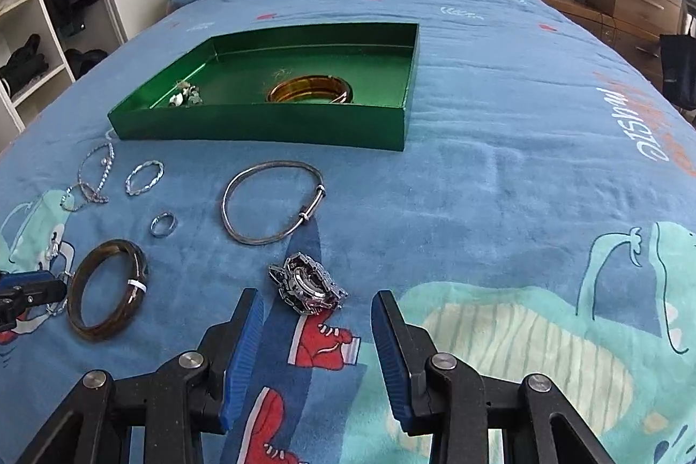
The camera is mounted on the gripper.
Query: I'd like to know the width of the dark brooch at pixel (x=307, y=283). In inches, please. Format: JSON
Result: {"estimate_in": 1.3}
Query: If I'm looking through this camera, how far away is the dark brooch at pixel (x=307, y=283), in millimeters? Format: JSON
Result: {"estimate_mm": 157}
